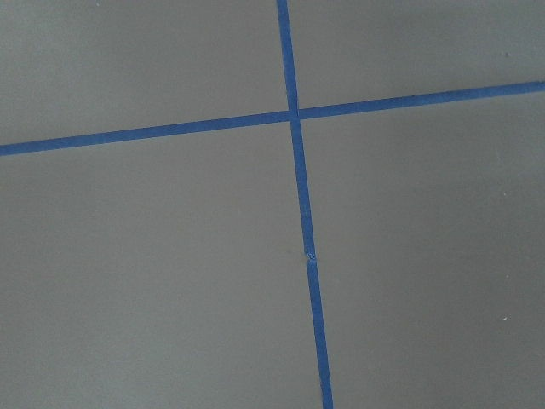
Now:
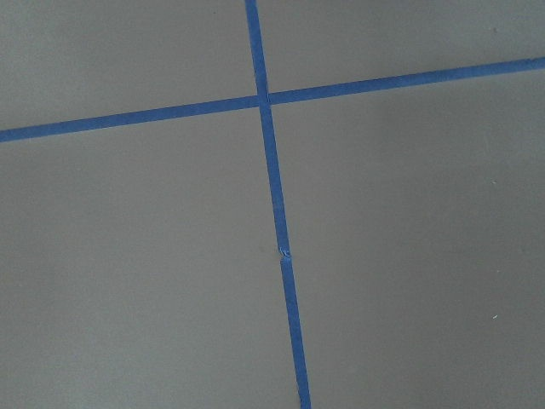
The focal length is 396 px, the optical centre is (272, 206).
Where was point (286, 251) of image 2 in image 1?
[312, 254]
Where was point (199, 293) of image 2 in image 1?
[231, 291]
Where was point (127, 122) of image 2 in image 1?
[169, 133]
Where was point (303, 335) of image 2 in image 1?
[326, 332]
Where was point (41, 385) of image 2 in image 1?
[82, 374]
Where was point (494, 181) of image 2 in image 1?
[505, 193]
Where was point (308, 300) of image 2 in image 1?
[332, 300]
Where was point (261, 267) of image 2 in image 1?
[288, 268]
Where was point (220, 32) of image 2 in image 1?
[255, 53]
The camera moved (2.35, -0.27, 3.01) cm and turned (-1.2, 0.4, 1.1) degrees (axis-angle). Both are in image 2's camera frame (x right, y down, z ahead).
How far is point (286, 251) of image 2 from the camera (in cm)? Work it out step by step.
In image 1: (312, 254)
Lens distortion: small
With the camera's turn undone = (312, 254) rotated by (1.2, -0.4, -1.1) degrees = (310, 245)
Parallax in x = 310 − 286 = 24 px
Pixels from centre = 310 − 272 = 38 px
Depth = (focal length × move right − pixels from centre × move ahead) ÷ parallax = (396 × 2.35 − 38 × 3.01) ÷ 24 = (930.6 − 114.38) ÷ 24 = 816.22 ÷ 24 = 34.0 cm
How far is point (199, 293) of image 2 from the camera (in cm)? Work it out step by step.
In image 1: (231, 291)
Lens distortion: small
With the camera's turn undone = (231, 291) rotated by (1.2, -0.4, -1.1) degrees = (230, 283)
Parallax in x = 230 − 199 = 31 px
Pixels from centre = 230 − 272 = -42 px
Depth = (focal length × move right − pixels from centre × move ahead) ÷ parallax = (396 × 2.35 − (-42) × 3.01) ÷ 31 = (930.6 − (-126.42)) ÷ 31 = 1057.02 ÷ 31 = 34.1 cm
